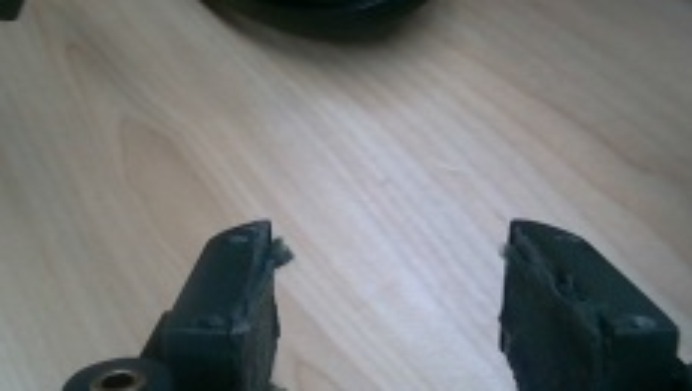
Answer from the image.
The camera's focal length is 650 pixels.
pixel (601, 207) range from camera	8.3 inches
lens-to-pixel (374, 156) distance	9.2 inches
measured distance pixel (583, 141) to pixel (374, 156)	2.8 inches
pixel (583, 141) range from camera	8.8 inches
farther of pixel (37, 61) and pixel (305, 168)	pixel (37, 61)
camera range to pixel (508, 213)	8.4 inches
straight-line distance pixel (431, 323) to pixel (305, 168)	2.9 inches
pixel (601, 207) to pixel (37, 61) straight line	9.5 inches
